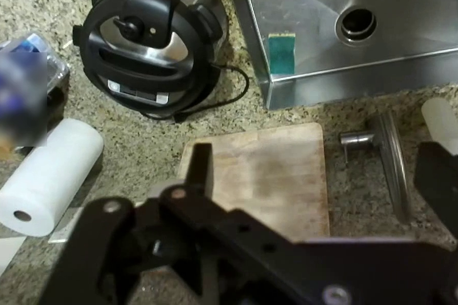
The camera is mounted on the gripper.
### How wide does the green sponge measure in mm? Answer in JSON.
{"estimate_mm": 69}

